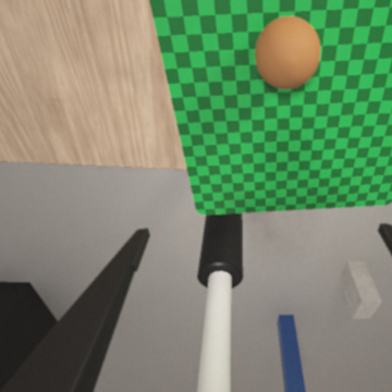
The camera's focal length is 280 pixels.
[request] Give the depth of the spot at (247, 59) relative to the camera.
[reply] The camera is 31.1 cm from the spot at (247, 59).
[request] What distance separates the ball at (288, 53) from the camera?
[reply] It's roughly 24.2 cm from the lens.
[request] I need to know: is the spot at (100, 23) nearer the camera than the spot at (28, 191) is?
[reply] yes
[request] How far is the spot at (326, 205) from me, looking through this camera?
[reply] 42.4 cm or so.
[request] Looking at this photo, what's the depth of the spot at (263, 270)?
[reply] Somewhere near 194.0 cm.
[request] By how much does the camera's distance to the spot at (274, 283) exceed its distance to the spot at (296, 35)?
[reply] It's 178.8 cm deeper.
[request] What's the distance between the spot at (326, 205) and the ball at (288, 53)?
[reply] 26.8 cm
[request] Straight-line distance, the spot at (296, 35) to the spot at (263, 270)?
[reply] They're about 187.9 cm apart.
